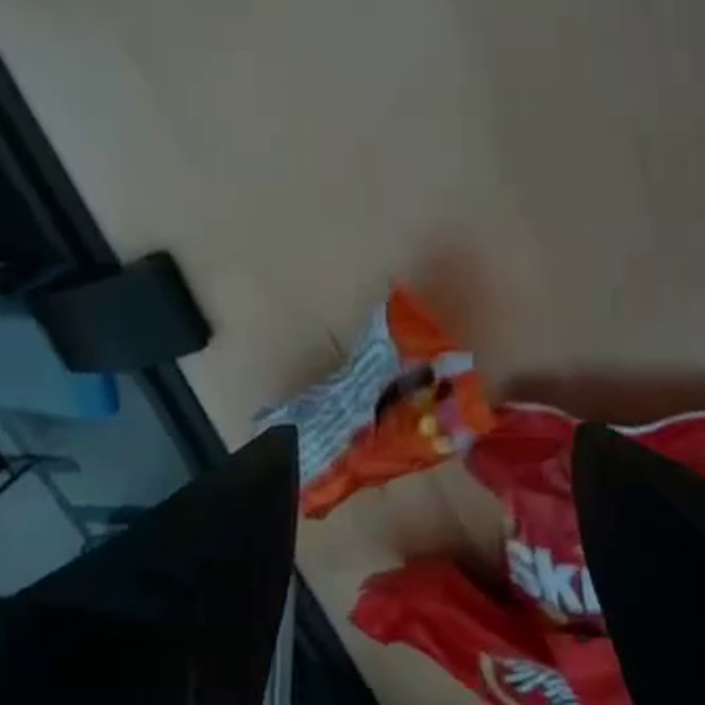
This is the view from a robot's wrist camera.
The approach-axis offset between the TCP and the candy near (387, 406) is 0.024 m.
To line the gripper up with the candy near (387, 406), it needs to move 0.006 m left.
